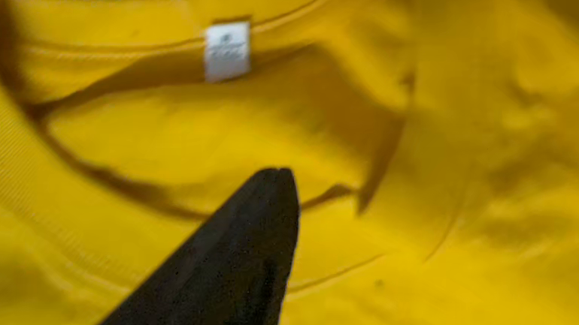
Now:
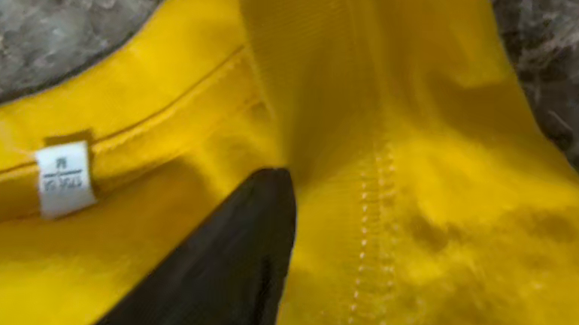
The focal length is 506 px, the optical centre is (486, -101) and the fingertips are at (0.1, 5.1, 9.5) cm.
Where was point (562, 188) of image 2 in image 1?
out of view
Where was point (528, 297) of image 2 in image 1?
out of view
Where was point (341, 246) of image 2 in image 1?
[459, 95]
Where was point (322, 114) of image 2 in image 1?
out of view
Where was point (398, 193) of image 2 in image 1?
[501, 62]
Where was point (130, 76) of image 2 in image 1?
out of view
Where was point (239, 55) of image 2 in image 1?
out of view
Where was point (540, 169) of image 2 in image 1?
out of view
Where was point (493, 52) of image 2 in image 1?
out of view
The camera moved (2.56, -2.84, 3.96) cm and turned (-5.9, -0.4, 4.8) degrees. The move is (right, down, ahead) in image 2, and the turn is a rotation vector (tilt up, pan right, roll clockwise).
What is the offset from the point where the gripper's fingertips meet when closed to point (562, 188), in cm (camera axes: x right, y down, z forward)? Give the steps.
Match in image 1: out of view, so can't triangulate
Estimated depth ~ 10.1 cm
Right of the camera ~ 1.5 cm
Down from the camera ~ 5.4 cm
Offset = (right, down, depth) - fingertips = (1.5, 5.4, 10.1) - (0.1, 5.1, 9.5) = (1.4, 0.3, 0.6) cm
Between the fingers? yes
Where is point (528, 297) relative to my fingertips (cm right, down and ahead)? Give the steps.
Match in image 1: out of view, so can't triangulate
Estimated depth ~ 10.1 cm
Right of the camera ~ 0.8 cm
Down from the camera ~ 7.4 cm
Offset = (right, down, depth) - fingertips = (0.8, 7.4, 10.1) - (0.1, 5.1, 9.5) = (0.7, 2.3, 0.6) cm
Between the fingers? no
